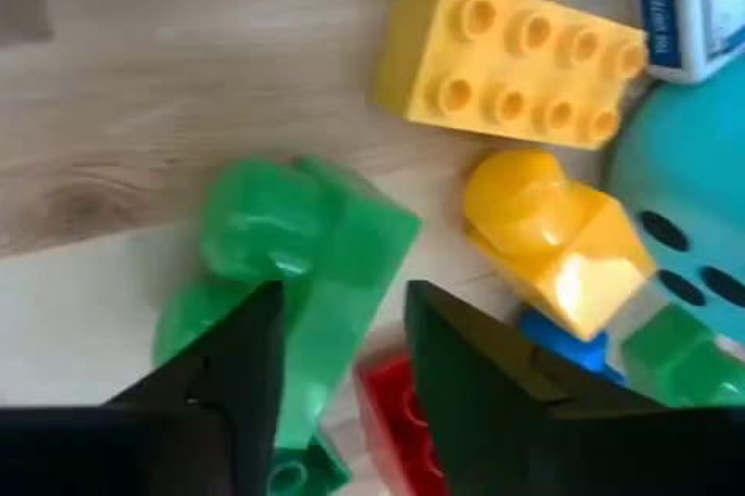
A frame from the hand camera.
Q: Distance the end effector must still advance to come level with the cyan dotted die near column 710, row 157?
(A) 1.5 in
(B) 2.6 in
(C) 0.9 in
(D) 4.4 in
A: A
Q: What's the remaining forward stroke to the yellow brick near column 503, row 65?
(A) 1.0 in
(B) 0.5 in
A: A
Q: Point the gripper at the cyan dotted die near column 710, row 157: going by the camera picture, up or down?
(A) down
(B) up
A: B
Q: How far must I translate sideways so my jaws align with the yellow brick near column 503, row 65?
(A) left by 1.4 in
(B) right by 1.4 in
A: B
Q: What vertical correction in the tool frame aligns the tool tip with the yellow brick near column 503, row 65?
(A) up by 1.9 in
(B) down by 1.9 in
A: A
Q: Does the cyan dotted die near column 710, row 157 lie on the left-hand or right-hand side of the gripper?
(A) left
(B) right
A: B
